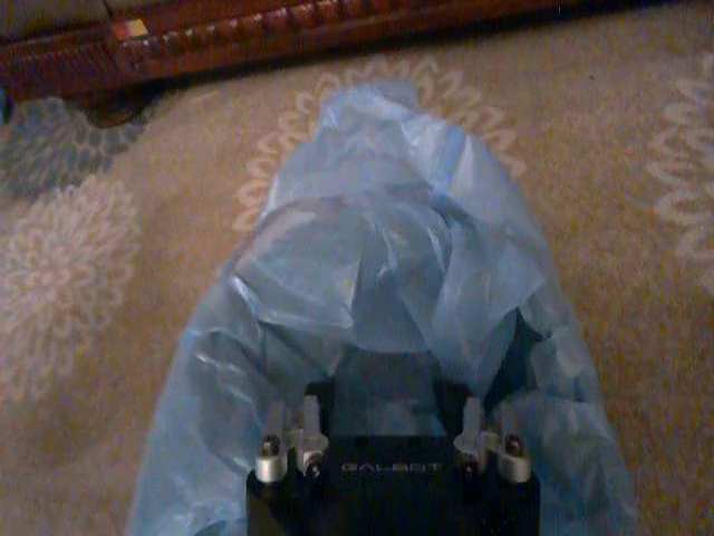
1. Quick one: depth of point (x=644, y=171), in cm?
48.9 cm
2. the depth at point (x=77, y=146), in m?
0.738 m
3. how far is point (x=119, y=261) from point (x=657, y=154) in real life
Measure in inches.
32.4 in
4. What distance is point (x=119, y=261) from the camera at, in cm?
59.8 cm
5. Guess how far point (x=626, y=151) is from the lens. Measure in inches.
19.9 in
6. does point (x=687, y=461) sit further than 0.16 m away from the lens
Yes
